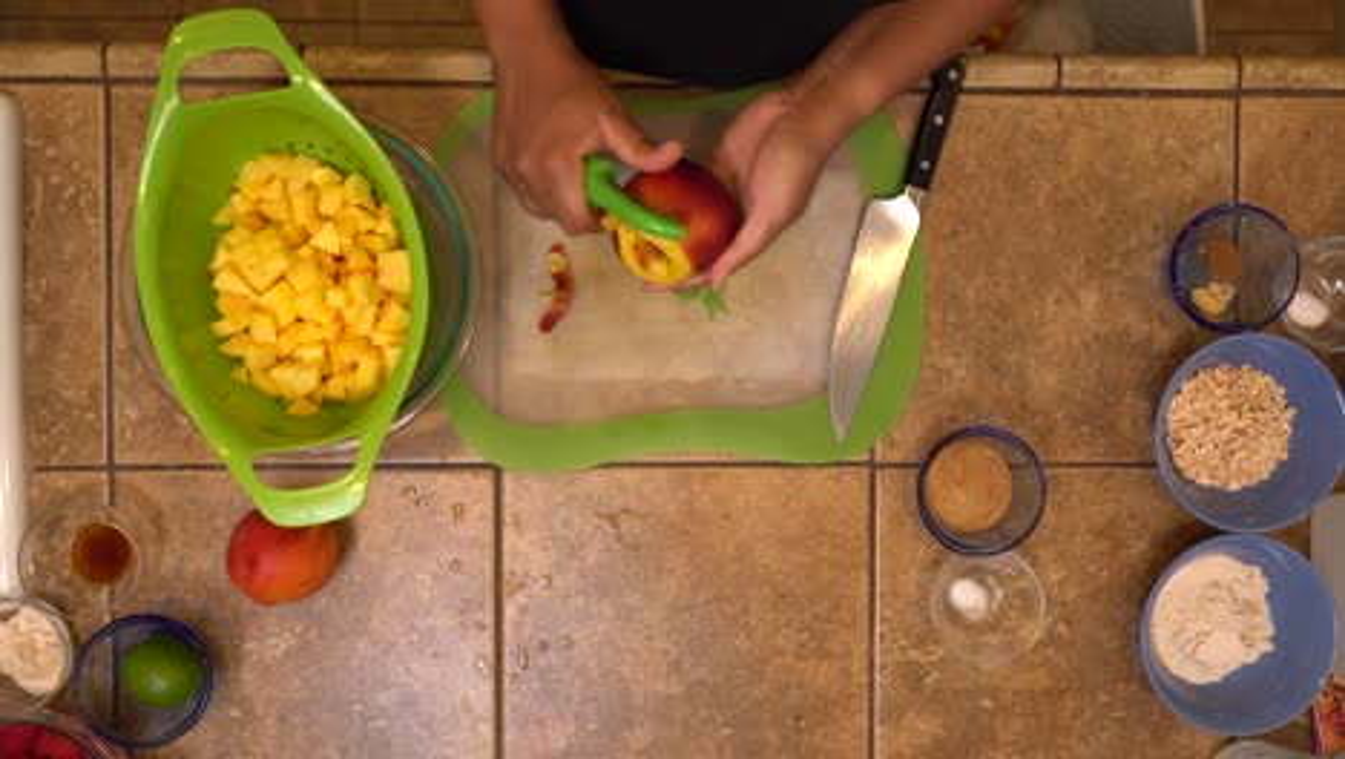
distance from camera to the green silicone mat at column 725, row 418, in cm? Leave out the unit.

152.0

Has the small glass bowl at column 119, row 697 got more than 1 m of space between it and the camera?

yes

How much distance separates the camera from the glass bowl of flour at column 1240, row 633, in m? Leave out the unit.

1.517

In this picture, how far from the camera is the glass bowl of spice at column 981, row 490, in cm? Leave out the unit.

151.0

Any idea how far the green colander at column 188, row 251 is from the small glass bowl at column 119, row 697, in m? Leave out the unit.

0.354

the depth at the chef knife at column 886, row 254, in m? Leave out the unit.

1.523

